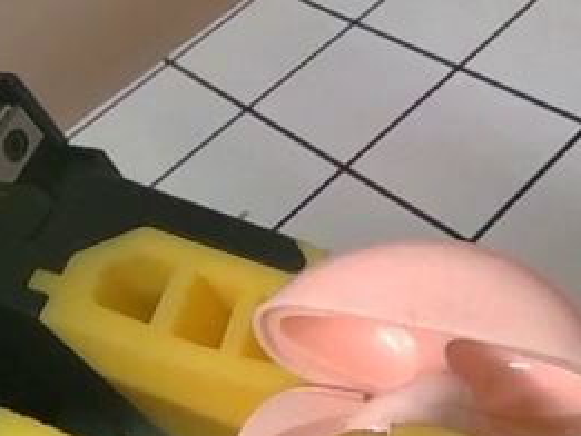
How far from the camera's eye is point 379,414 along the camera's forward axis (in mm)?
98

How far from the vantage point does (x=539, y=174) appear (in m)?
0.461

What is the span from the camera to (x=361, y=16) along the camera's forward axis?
1.997ft

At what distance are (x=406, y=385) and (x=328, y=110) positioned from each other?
0.461 metres

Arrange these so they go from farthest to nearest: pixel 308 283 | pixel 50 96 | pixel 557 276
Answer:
pixel 50 96
pixel 557 276
pixel 308 283

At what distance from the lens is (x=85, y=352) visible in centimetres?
12.8

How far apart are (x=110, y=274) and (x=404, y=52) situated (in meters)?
0.463

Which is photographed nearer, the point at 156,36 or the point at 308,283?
the point at 308,283

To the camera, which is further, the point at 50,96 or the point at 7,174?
the point at 50,96

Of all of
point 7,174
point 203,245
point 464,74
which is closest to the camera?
point 203,245

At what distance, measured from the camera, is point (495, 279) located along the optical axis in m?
0.101

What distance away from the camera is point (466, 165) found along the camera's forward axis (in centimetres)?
48.3

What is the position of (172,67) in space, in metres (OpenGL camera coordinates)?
(-0.085, 0.110, -0.644)

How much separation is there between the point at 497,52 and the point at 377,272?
0.462 metres

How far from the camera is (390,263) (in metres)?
0.104

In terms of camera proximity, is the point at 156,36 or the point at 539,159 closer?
the point at 539,159

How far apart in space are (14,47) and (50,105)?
0.056 m

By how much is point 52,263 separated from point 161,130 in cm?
47.5

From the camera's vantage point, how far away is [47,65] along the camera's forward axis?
2.233 ft

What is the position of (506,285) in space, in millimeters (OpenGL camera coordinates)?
(25, -8, -100)

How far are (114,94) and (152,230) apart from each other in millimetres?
535

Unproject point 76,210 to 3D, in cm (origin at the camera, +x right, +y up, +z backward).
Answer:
(-3.2, 0.1, -13.6)

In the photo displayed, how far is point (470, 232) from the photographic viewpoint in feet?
1.480
